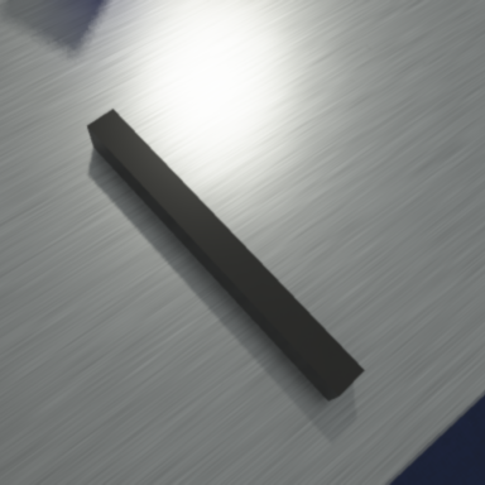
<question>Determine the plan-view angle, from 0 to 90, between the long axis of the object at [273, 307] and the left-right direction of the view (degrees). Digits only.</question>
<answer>47</answer>
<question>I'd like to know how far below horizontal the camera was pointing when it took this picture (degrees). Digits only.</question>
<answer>67</answer>
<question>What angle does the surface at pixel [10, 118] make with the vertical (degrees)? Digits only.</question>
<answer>90</answer>
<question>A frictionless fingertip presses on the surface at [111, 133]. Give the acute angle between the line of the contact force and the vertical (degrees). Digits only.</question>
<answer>0</answer>
